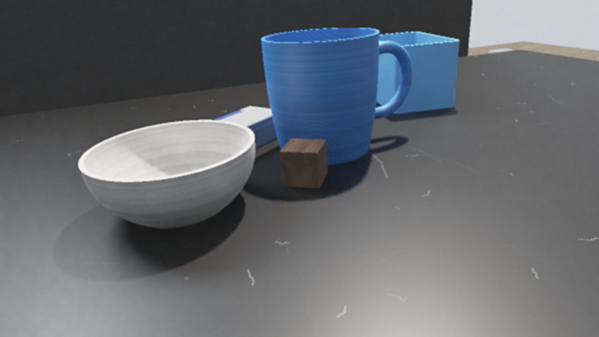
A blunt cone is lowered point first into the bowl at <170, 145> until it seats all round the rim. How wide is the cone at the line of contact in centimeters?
10.1
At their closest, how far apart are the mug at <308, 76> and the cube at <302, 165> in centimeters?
0.9
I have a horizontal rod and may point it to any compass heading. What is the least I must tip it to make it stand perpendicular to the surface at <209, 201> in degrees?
27
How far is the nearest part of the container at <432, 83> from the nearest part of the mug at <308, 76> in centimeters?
5.2
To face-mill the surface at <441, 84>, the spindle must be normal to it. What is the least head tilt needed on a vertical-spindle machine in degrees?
90
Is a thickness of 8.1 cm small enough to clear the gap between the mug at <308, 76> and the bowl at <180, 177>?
no
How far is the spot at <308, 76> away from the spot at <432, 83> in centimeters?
19.3
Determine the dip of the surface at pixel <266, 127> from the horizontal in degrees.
90
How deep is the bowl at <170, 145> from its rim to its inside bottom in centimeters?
3.5
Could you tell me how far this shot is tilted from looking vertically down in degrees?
67
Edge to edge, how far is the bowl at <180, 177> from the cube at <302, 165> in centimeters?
1.8
